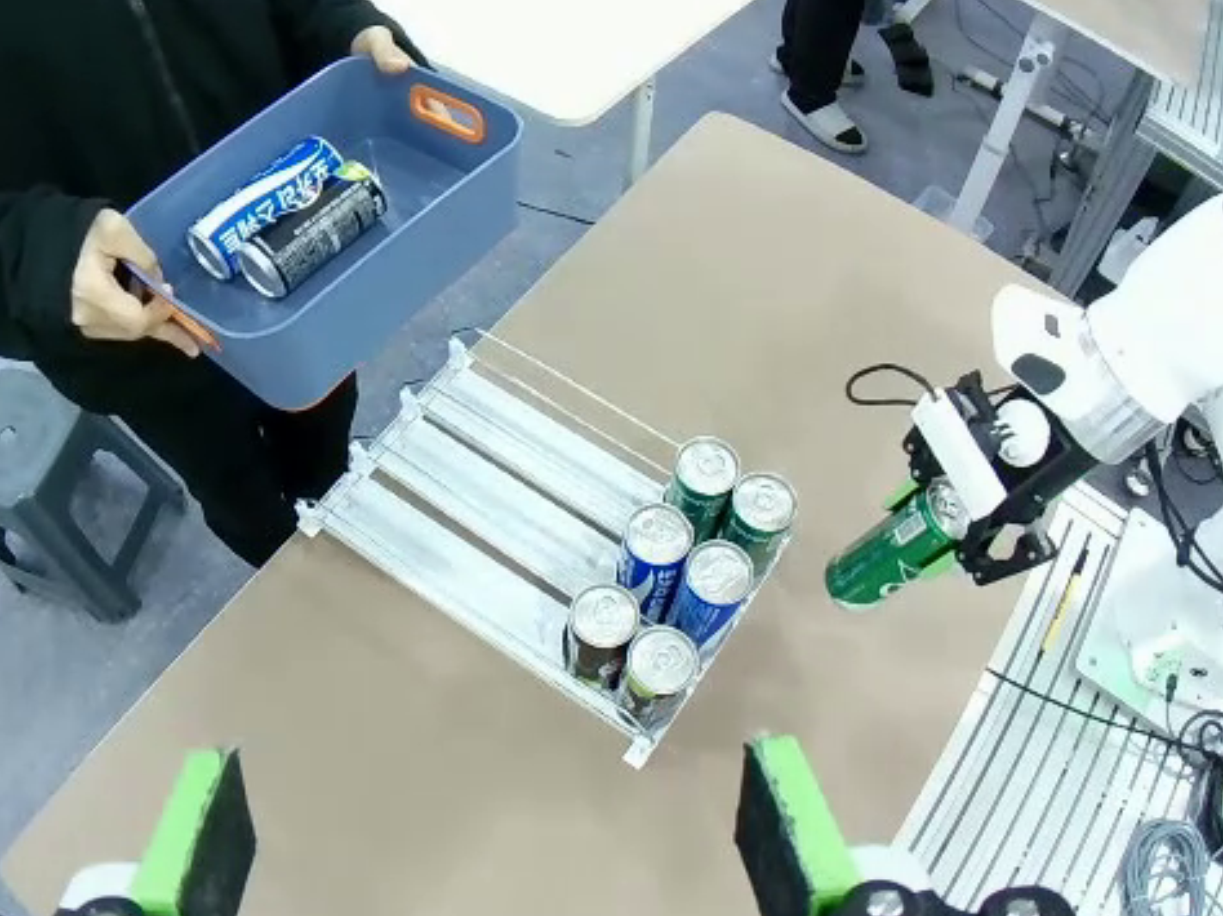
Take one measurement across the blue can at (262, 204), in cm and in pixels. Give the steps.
Real size ≈ 14.0 cm
Endpoints: (200, 263), (329, 143)
Size in pixels = sqrt((329 - 200)^2 + (263 - 143)^2) = 176 px
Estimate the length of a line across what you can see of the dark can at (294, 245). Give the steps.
Real size ≈ 13.0 cm
Endpoints: (248, 282), (376, 181)
Size in pixels = sqrt((376 - 248)^2 + (282 - 181)^2) = 163 px
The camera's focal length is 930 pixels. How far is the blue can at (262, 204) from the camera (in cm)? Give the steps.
Distance = focal length * real size / size in pixels = 930 * 14.0 / 176 = 74.0 cm
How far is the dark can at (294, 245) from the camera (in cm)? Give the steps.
Distance = focal length * real size / size in pixels = 930 * 13.0 / 163 = 74.2 cm
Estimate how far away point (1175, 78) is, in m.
1.230
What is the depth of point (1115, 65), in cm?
261.8
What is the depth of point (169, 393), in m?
0.960
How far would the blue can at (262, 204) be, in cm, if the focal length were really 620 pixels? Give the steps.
Distance = focal length * real size / size in pixels = 620 * 14.0 / 176 = 49.3 cm
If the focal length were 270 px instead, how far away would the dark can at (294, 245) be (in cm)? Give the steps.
Distance = focal length * real size / size in pixels = 270 * 13.0 / 163 = 21.5 cm
